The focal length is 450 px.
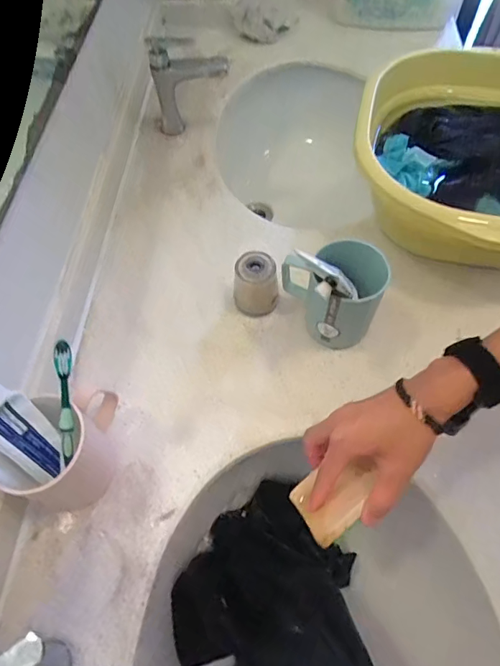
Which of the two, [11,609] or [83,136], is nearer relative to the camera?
[11,609]

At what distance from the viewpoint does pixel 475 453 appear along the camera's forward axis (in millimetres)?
453

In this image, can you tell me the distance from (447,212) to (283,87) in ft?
1.601

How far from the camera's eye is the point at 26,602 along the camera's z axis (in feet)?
1.339

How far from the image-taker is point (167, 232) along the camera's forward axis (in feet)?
2.115

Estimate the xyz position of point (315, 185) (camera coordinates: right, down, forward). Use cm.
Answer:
(13.2, -29.9, 90.2)

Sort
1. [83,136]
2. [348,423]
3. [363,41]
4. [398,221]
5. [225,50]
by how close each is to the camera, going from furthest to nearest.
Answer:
[363,41]
[225,50]
[83,136]
[398,221]
[348,423]

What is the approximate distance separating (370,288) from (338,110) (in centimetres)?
48.3

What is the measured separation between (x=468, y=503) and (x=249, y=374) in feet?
0.849

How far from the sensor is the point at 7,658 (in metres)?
0.275

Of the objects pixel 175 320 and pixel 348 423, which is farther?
pixel 175 320

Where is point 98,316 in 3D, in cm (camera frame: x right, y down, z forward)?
(-19.0, -2.1, 55.8)

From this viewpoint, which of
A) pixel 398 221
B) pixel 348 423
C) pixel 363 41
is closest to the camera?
pixel 348 423

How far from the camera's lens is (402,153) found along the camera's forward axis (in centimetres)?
59.3

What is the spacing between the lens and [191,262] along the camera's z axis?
620 mm

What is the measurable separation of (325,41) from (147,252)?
650 millimetres

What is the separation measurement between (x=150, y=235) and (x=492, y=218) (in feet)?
1.419

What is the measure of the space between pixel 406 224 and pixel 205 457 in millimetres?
348

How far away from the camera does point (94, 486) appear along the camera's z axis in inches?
17.75

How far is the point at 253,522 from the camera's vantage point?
54.9 centimetres

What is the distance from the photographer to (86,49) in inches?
23.81

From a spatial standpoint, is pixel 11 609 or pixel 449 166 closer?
pixel 11 609

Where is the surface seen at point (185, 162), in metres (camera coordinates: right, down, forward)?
(-0.101, -0.268, 0.698)
